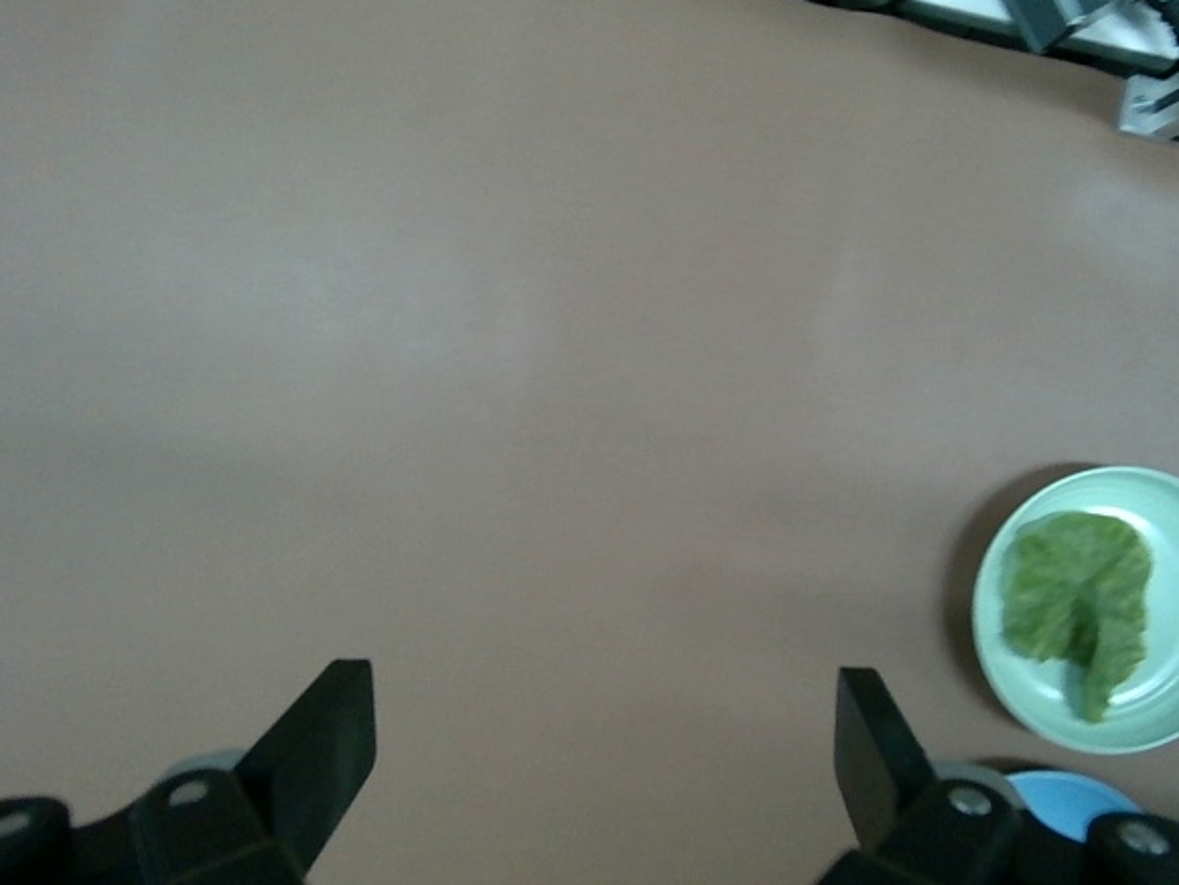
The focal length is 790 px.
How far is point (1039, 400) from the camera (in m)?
0.557
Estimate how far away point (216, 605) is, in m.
0.542
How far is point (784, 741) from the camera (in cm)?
55.4
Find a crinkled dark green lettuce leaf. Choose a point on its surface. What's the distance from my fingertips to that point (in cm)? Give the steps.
Where the fingertips would meet: pixel (606, 704), depth ≈ 16.4 cm
Crinkled dark green lettuce leaf: pixel (1080, 565), depth ≈ 54.9 cm
Ahead = object depth - fingertip depth = 54.9 - 16.4 = 38.5 cm
Right of the fingertips ≈ 30.9 cm
Down from the fingertips ≈ 4.9 cm
Straight-line distance = sqrt(ahead^2 + right^2 + down^2) = sqrt(38.5^2 + 30.9^2 + 4.9^2) = 49.6 cm
